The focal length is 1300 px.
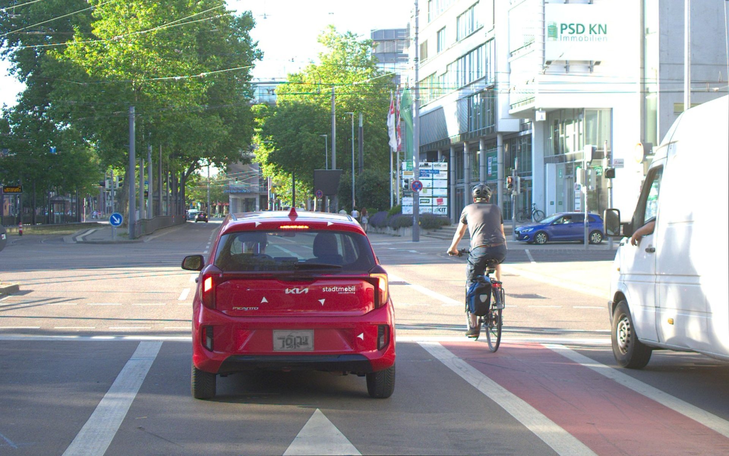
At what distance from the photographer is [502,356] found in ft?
44.7

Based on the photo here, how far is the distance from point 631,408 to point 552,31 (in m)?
63.0

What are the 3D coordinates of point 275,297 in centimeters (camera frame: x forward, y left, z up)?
(987, 66, -56)

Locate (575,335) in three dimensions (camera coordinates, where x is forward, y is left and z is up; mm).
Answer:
(15963, -2623, -1370)

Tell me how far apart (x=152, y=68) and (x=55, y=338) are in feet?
173

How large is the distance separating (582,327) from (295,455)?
9.63 metres

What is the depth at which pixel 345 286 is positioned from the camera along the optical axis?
32.7 feet

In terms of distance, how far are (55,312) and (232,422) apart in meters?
9.37

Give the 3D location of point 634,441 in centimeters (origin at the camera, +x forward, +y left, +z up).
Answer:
(872, -182, -145)

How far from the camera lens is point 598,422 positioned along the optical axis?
9.41 meters

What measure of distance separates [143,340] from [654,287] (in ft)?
19.3

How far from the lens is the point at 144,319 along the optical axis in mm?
17334

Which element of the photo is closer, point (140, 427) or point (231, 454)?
point (231, 454)

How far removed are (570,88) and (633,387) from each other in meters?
61.5

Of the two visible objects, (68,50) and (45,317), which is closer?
(45,317)

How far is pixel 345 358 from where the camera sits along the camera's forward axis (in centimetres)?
990

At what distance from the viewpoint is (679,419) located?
9.61 metres

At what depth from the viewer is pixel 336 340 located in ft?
32.4

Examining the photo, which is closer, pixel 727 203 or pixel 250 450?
pixel 250 450

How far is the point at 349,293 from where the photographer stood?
9938 mm

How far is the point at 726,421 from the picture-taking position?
9583 mm

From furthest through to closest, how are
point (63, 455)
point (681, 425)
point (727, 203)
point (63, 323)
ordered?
point (63, 323) → point (727, 203) → point (681, 425) → point (63, 455)

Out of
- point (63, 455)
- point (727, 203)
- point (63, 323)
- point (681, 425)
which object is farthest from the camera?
point (63, 323)
